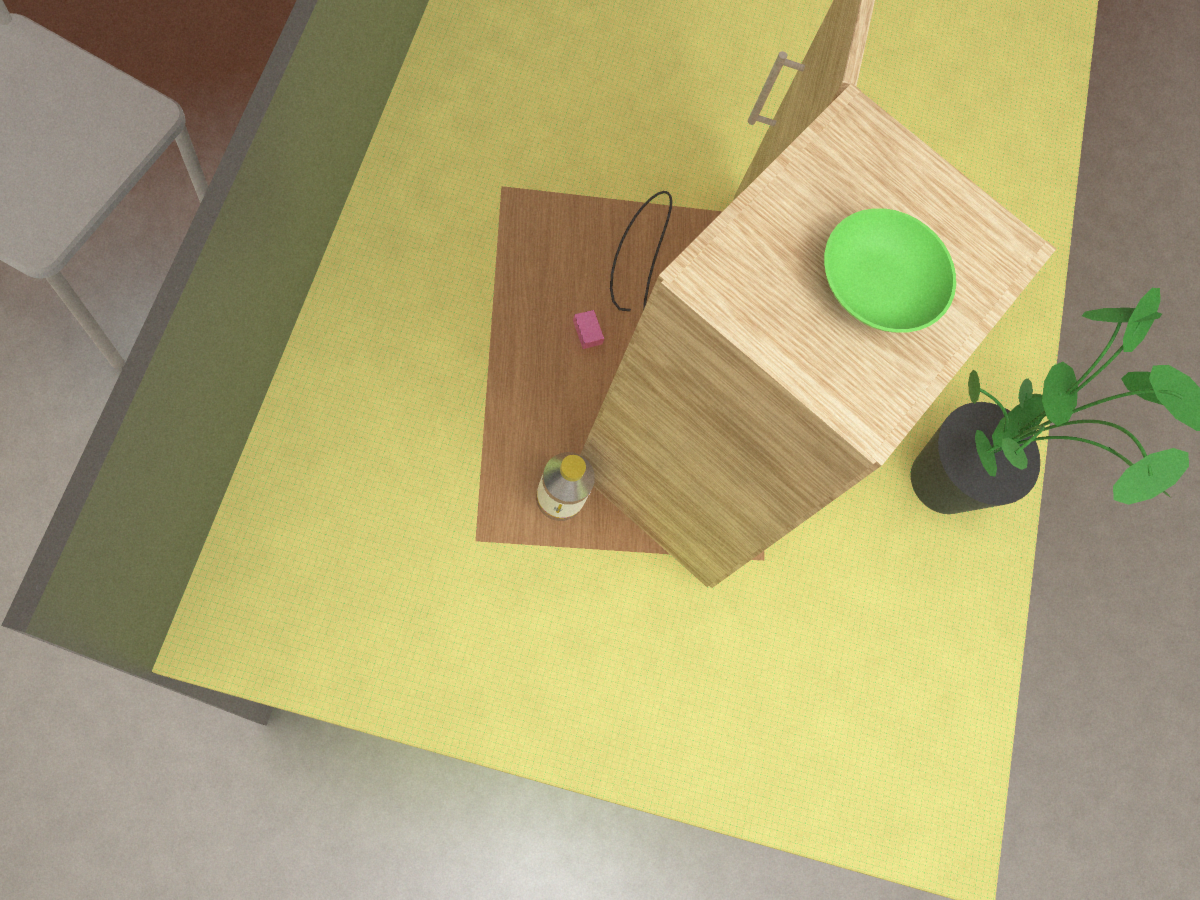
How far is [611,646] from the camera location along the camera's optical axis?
1308 mm

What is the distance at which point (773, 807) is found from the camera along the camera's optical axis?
4.187 feet

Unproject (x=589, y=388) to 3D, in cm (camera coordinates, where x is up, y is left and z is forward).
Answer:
(8.5, 1.5, 141.6)

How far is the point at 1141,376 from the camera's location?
1162mm

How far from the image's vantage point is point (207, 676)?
1222 millimetres

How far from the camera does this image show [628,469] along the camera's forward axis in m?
1.236

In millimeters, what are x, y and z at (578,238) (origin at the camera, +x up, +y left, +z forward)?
(308, 31, 1487)

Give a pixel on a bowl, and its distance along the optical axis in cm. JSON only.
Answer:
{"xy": [890, 270], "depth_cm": 89.8}

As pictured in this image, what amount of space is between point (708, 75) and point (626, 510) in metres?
0.737

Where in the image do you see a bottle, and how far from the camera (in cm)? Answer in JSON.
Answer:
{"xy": [564, 486], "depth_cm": 124.5}

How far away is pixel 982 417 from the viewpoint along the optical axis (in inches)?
53.16

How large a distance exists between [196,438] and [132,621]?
0.680 feet

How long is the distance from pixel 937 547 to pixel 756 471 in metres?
0.540

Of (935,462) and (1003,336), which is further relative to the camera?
(1003,336)

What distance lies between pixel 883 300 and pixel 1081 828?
1.879 metres

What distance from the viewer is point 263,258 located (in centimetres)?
116.4

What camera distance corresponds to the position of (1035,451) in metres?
1.347

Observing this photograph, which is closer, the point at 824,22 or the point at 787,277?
the point at 787,277

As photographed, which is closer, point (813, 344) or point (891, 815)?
point (813, 344)
